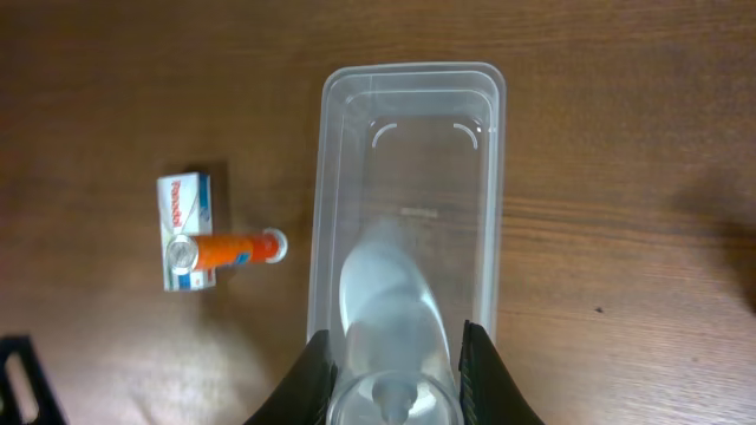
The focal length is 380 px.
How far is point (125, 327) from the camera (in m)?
0.451
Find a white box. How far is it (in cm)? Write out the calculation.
Pixel: (184, 207)
Endpoints: (161, 233), (212, 230)
Size in the image = sqrt((212 - 161)^2 + (233 - 230)^2) = 51 px
Actual size: about 5.3 cm
Depth = focal length * actual size / size in the image = 380 * 5.3 / 51 = 39.5 cm
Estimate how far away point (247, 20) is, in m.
0.425
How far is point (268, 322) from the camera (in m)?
0.406
